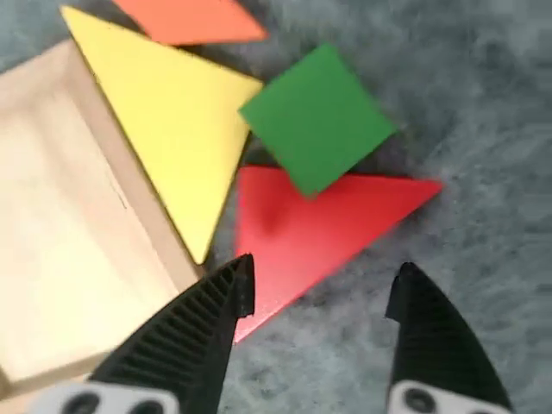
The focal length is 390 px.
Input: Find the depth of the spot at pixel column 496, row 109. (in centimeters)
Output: 12.6 cm, roughly.
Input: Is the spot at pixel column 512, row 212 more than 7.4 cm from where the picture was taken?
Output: yes
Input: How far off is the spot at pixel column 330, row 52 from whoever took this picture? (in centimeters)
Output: I'd estimate 12.4 cm.
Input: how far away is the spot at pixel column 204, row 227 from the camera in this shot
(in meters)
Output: Around 0.148 m.
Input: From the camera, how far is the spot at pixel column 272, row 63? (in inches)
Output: That's 5.2 in.
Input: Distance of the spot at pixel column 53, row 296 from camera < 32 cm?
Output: yes
